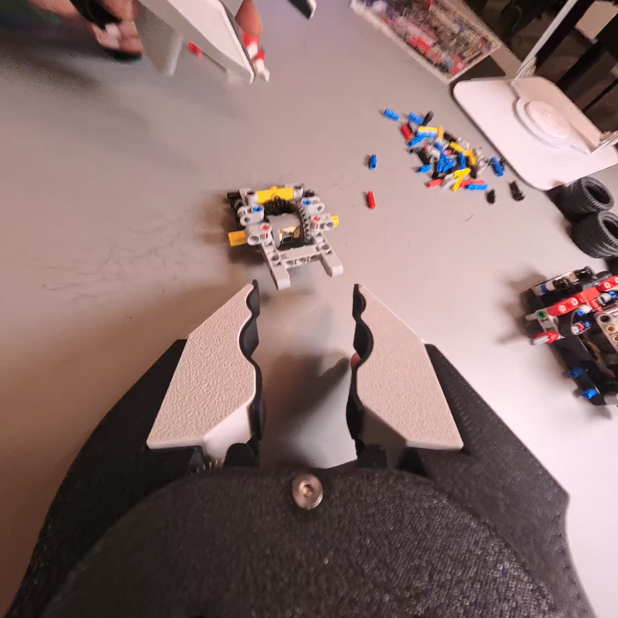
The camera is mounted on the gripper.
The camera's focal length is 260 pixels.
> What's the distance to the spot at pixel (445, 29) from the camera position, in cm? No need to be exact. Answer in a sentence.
The range from the camera to the spot at pixel (445, 29) is 37 centimeters.
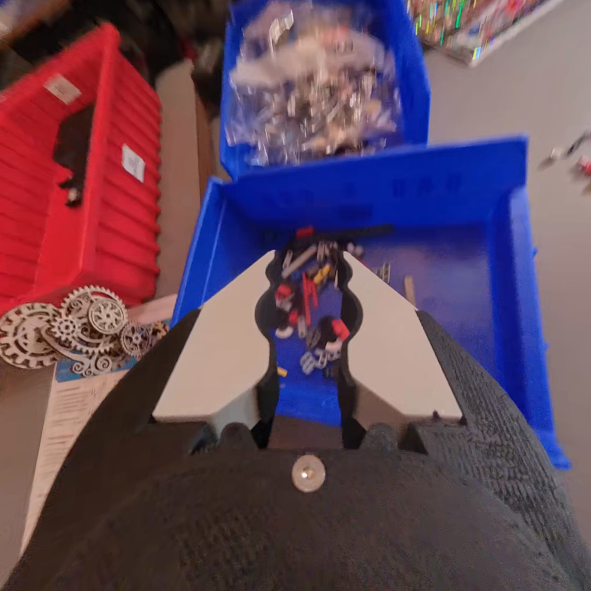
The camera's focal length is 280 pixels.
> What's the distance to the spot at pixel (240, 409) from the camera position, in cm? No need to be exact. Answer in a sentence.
The range from the camera to the spot at pixel (240, 409) is 7 centimeters.
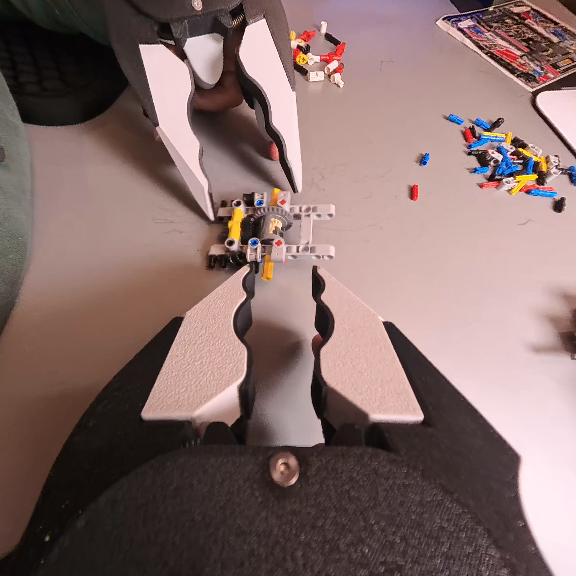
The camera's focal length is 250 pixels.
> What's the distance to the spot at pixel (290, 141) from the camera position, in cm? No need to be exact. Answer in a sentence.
The range from the camera to the spot at pixel (290, 141) is 18 centimeters.
